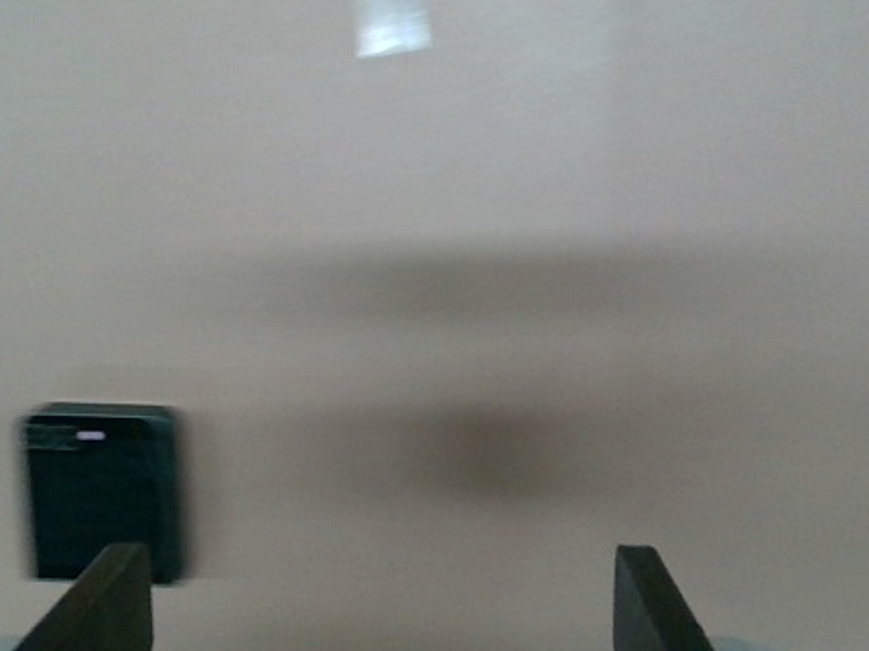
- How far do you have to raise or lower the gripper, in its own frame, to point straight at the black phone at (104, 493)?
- It's 2.4 inches down in the gripper's frame.
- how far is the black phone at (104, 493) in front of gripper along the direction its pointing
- 7.5 inches ahead.
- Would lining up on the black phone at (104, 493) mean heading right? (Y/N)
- N
